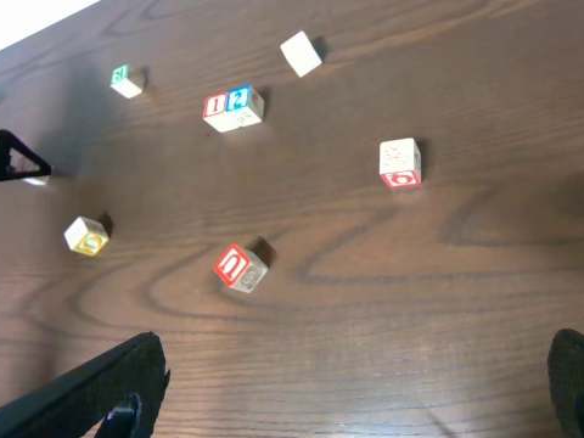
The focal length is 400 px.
Question: Please report the left/right offset of the plain pale cube at (301, 55) from the gripper. Give it in mm.
Answer: left by 57

Question: remaining TCP advance to the plain pale cube at (301, 55) (mm)? Leave out the unit.
Answer: 394

Question: How should the TCP move vertically in its camera image, up or down, to point straight at the plain pale cube at (301, 55)?
Answer: up

